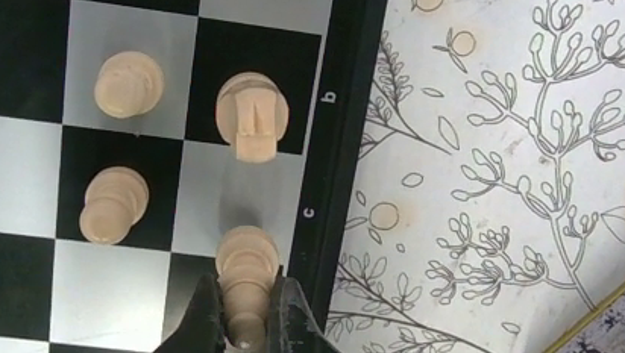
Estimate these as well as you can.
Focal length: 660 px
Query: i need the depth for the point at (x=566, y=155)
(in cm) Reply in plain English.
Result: About 20.5 centimetres from the camera.
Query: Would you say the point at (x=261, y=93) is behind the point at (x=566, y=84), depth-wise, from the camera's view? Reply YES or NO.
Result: NO
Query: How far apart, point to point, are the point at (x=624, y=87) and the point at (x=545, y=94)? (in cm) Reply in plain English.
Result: The distance is about 2.4 centimetres.
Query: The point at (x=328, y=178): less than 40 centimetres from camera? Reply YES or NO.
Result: YES
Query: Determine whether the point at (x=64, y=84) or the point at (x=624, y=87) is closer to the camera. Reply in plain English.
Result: The point at (x=64, y=84) is closer.
